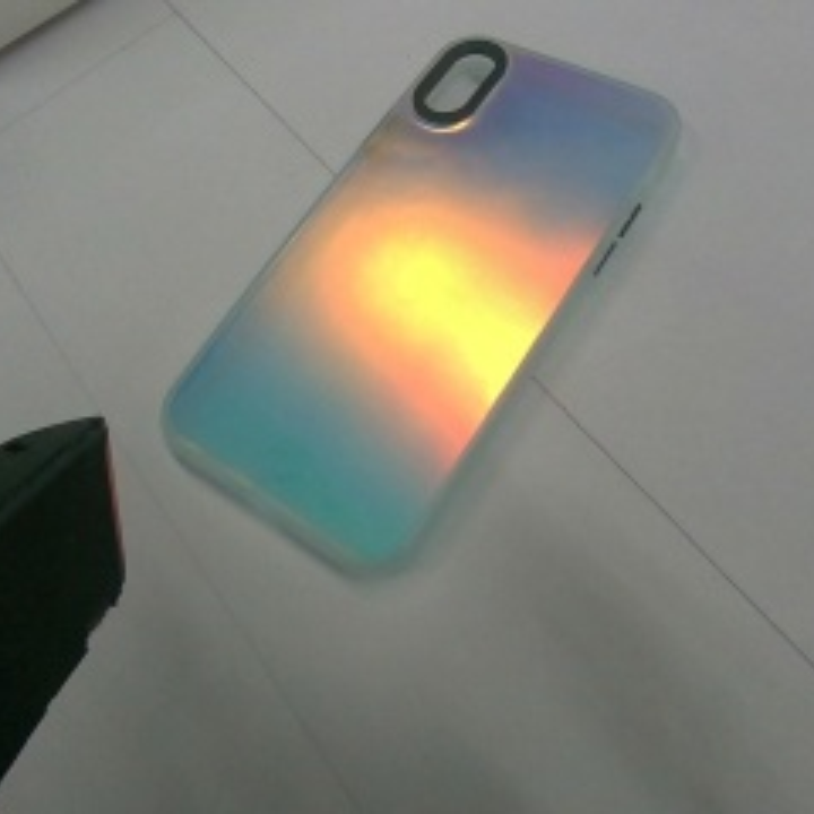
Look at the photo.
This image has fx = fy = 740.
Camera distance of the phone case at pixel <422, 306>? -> 18.3cm
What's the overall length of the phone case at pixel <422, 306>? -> 14.6cm
